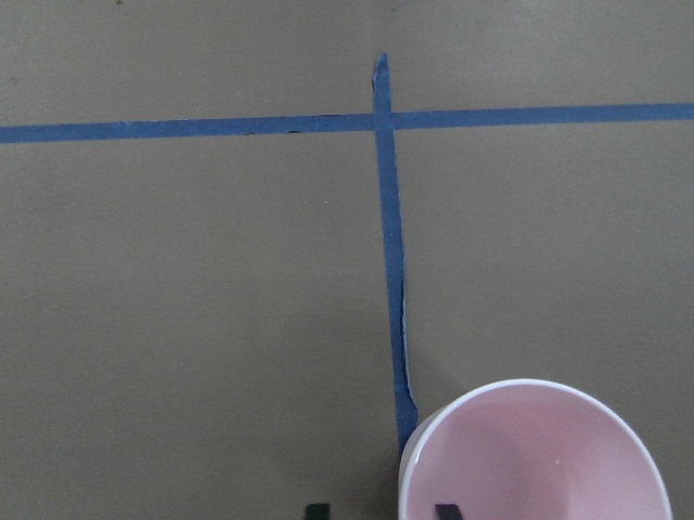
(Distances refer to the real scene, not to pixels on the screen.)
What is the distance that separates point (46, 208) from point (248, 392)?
0.139 m

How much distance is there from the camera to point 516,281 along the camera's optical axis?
248mm

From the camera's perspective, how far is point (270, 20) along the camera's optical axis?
0.928 feet

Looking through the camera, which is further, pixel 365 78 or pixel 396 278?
pixel 365 78

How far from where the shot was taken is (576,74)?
277 mm

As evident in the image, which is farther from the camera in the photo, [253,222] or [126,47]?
[126,47]

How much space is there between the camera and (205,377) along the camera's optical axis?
0.767 feet

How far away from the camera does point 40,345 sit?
9.30 inches

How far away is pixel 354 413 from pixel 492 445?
6.3 cm

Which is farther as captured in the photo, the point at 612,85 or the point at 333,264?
the point at 612,85

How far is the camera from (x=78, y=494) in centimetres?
22.0

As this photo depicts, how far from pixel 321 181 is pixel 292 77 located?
63 millimetres

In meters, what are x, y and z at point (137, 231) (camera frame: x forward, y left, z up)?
(0.251, 0.105, 0.016)

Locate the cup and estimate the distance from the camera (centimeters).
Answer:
(531,455), 22.1 centimeters

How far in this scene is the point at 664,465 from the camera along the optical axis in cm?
22.8

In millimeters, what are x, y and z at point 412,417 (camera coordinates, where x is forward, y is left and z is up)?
(231, -30, -71)

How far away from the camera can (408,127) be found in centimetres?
26.7

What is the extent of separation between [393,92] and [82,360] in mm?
205
